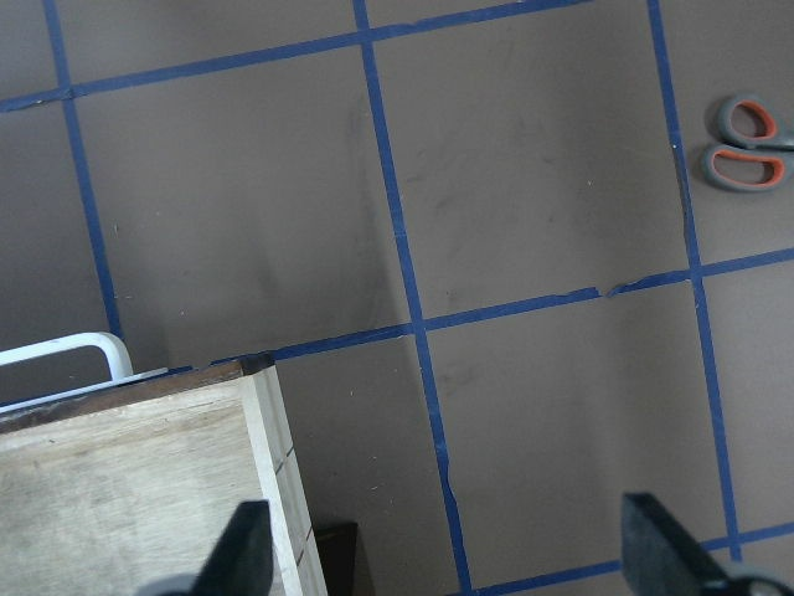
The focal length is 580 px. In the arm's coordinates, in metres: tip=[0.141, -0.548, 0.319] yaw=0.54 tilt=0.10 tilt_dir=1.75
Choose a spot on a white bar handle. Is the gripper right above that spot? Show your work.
White bar handle: pixel (114, 348)
Spot straight below the gripper: (404, 365)
Offset right in the image: about -0.171 m
Offset up in the image: about 0.031 m
Image right, in the arm's axes = (cos(yaw), sin(yaw)) = (cos(0.54), sin(0.54)) = (0.858, 0.514)
Image up, in the arm's axes = (-sin(yaw), cos(yaw)) = (-0.514, 0.858)
Move = offset right * image right + offset up * image up = -0.171 * (0.858, 0.514) + 0.031 * (-0.514, 0.858) = (-0.163, -0.061) m
New position = tip + move = (0.141, -0.548) + (-0.163, -0.061) = (-0.022, -0.609) m
Distance to move = sqrt((-0.163)^2 + (-0.061)^2) = 0.174 m
Lined up (within 0.02 m)? 0.174 >= 0.02, so no
